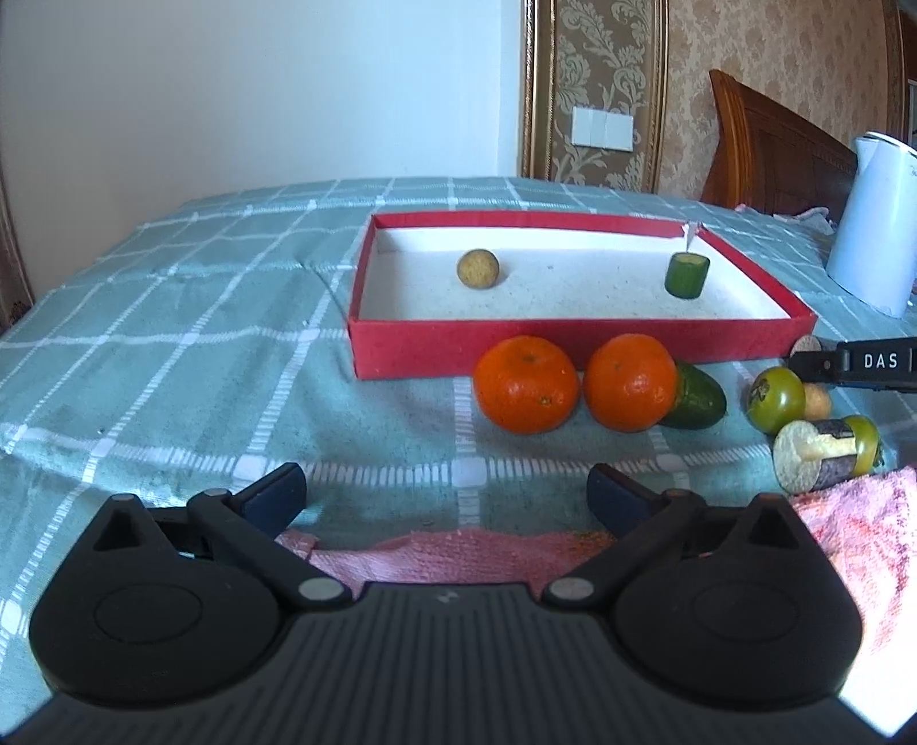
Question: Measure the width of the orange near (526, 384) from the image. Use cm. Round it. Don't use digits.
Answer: four centimetres

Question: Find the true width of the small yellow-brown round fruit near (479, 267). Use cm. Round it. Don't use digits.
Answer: three centimetres

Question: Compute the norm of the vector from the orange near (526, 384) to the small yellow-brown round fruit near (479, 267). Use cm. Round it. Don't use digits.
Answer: thirteen centimetres

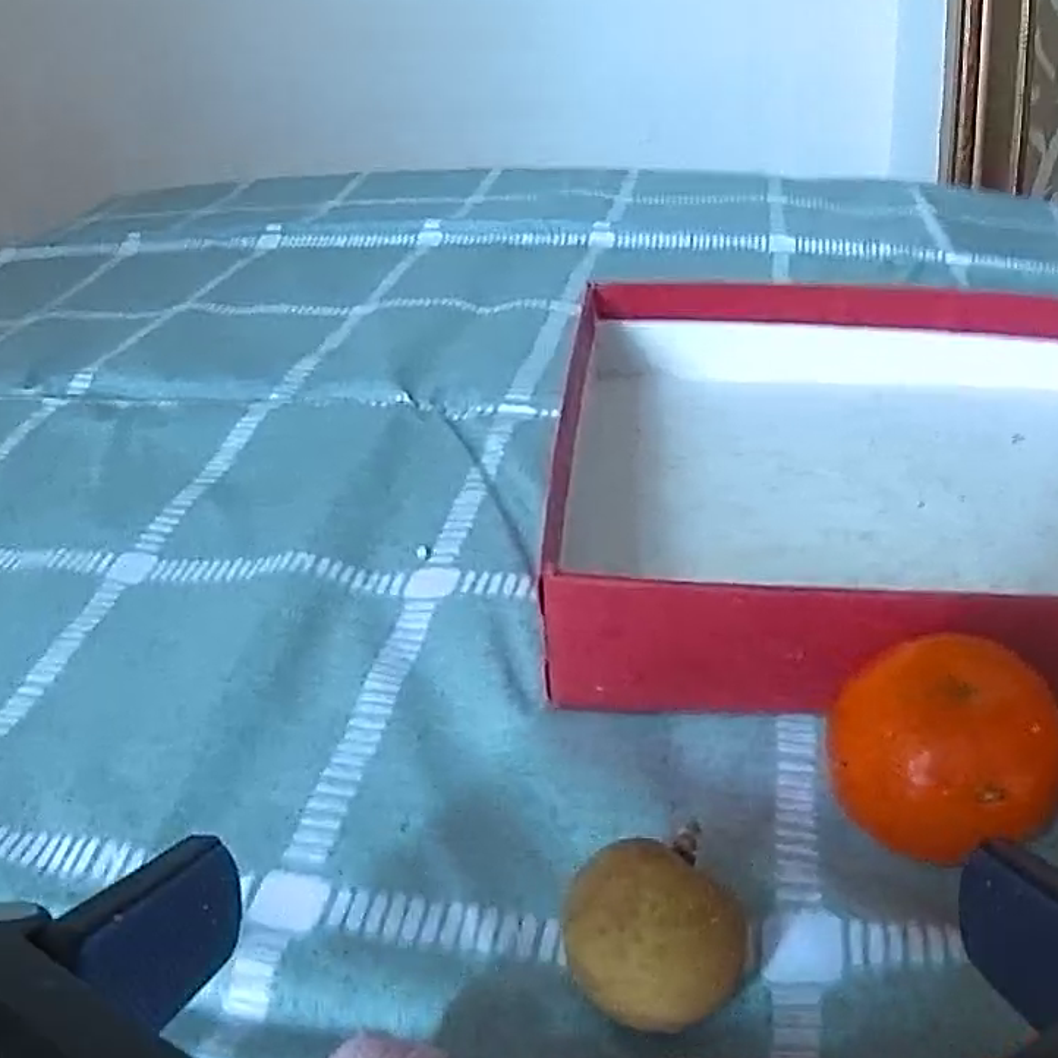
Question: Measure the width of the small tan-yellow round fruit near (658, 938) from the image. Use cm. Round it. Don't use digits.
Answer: three centimetres

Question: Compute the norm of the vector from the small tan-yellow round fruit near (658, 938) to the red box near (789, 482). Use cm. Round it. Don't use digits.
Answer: eighteen centimetres

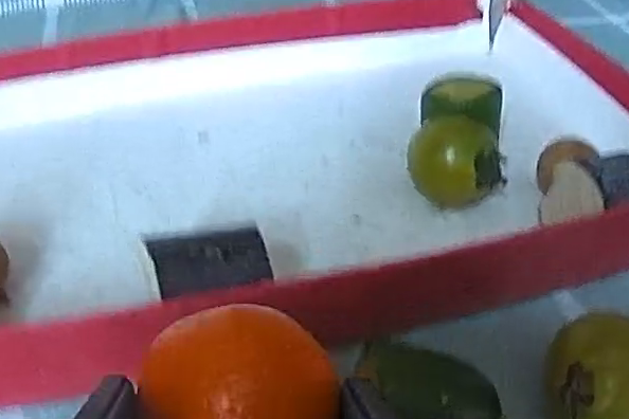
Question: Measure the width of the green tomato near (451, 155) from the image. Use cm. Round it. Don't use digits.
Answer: three centimetres

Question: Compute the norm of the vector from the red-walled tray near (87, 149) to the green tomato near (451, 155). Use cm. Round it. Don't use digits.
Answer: fifteen centimetres

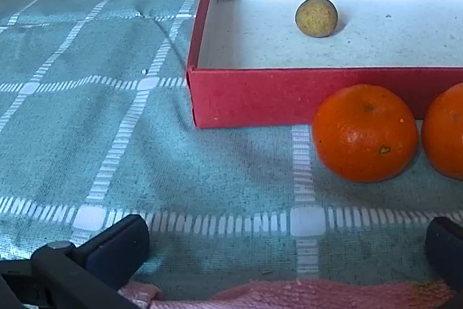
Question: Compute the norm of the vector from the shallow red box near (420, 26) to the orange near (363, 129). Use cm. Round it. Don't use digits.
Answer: eighteen centimetres

